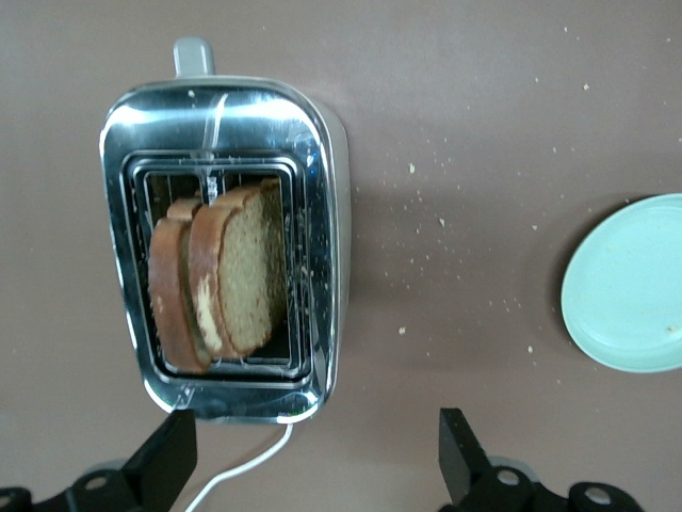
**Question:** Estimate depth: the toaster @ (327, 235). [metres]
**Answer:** 0.266

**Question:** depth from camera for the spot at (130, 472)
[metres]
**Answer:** 0.114

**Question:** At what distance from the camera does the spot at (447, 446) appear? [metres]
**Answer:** 0.138

